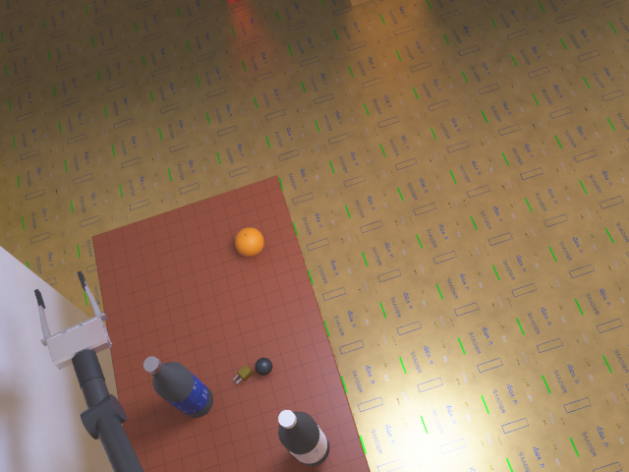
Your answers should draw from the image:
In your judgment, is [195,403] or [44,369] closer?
[195,403]

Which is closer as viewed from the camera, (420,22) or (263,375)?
(263,375)

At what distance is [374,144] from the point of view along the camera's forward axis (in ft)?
8.77

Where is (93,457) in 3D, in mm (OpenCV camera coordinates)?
(-596, 598, 1985)

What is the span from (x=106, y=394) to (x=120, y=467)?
17.8 centimetres

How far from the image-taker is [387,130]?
269.0 cm

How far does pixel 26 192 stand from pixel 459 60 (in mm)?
1724

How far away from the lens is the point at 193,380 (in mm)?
1526

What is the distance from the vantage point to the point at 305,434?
54.26 inches

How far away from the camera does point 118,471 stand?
4.065 ft

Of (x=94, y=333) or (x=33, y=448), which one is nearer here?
(x=94, y=333)

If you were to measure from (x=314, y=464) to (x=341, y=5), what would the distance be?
2.02 meters

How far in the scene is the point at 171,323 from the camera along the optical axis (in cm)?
175.9

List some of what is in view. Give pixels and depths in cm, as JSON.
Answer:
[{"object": "bottle", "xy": [303, 438], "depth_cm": 137.8}]

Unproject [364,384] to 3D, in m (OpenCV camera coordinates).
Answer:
(0.155, 0.464, 2.293)

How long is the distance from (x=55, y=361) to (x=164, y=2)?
6.985 ft

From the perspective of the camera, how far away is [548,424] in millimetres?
2159

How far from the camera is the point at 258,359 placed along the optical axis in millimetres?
1653
